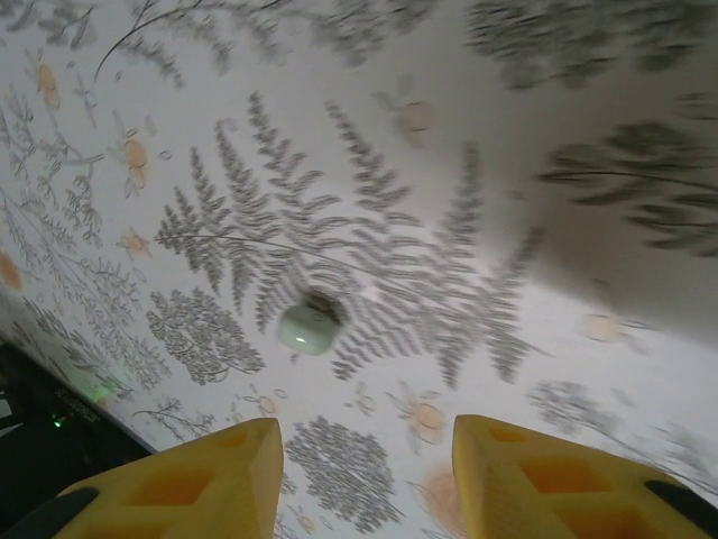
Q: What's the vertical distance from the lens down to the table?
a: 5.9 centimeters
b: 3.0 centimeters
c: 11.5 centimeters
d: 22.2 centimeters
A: c
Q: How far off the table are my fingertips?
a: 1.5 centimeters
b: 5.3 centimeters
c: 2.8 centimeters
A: b
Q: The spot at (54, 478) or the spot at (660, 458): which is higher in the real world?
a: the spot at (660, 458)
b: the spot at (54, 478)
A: b
